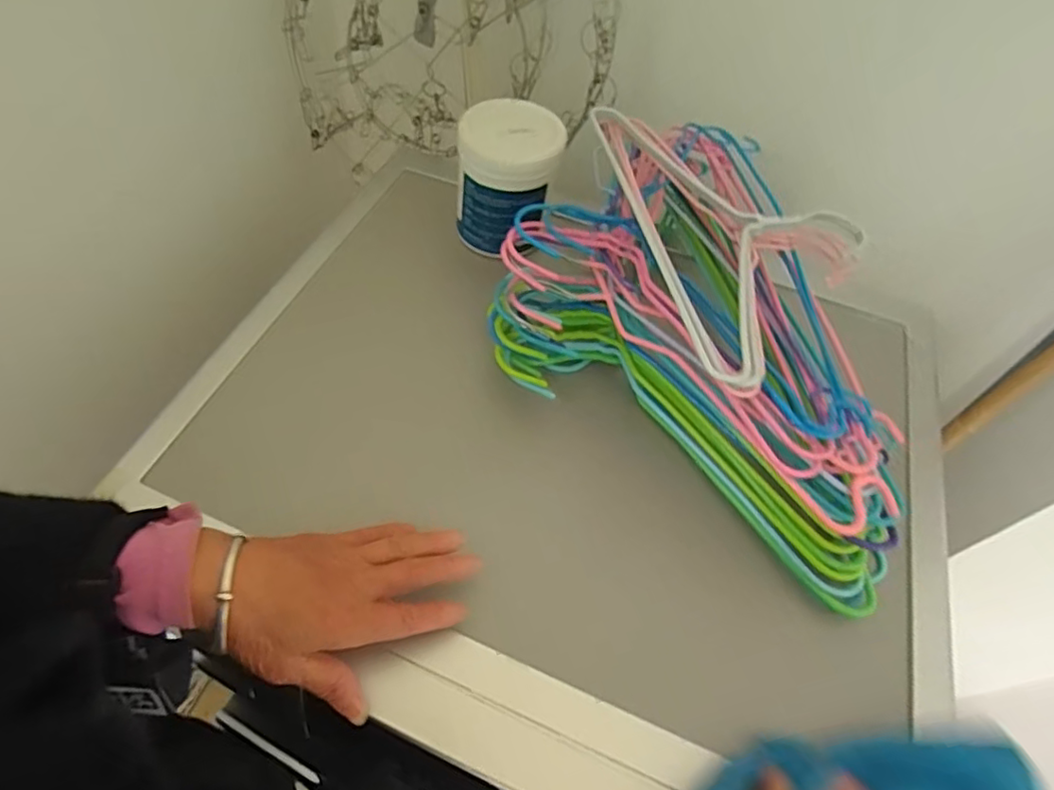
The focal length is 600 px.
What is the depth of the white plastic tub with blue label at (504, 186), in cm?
56.8
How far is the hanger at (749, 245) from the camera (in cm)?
45.0
